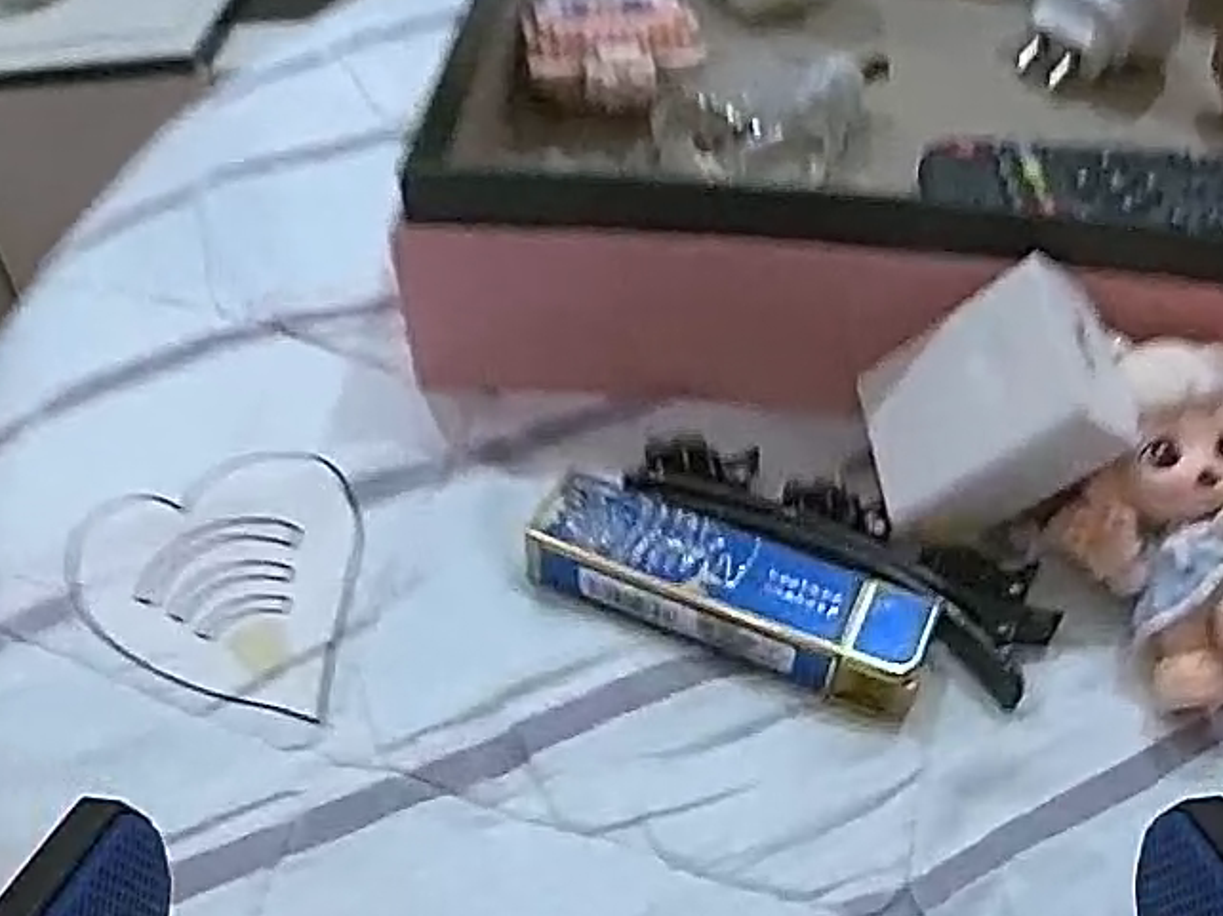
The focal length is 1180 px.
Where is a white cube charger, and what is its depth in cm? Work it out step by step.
Location: (985, 406)
Edge pixels: (875, 472), (1112, 337)
Apparent span = √((1112 - 875)² + (472 - 337)²) = 273 px
Real span ≈ 5.6 cm
Distance from the camera = focal length × real span / apparent span = 1180 × 5.6 / 273 = 24.2 cm
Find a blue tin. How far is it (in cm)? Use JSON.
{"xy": [738, 591], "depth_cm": 22.1}
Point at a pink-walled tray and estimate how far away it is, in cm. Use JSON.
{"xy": [671, 322], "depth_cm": 25.2}
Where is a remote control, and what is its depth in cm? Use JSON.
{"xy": [1164, 189], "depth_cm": 29.6}
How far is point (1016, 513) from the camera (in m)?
0.23
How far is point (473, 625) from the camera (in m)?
0.23
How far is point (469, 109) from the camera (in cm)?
28.3
